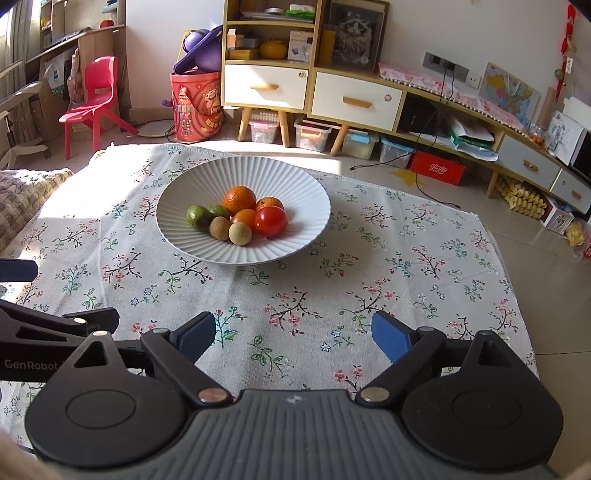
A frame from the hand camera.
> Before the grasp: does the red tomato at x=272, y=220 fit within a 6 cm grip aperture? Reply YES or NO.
YES.
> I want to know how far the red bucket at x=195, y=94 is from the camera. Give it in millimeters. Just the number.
1059
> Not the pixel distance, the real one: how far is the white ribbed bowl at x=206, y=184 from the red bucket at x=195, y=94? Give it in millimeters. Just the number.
993
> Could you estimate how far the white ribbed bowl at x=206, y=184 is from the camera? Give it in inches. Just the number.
14.2
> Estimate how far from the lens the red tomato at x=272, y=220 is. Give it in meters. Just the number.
0.294
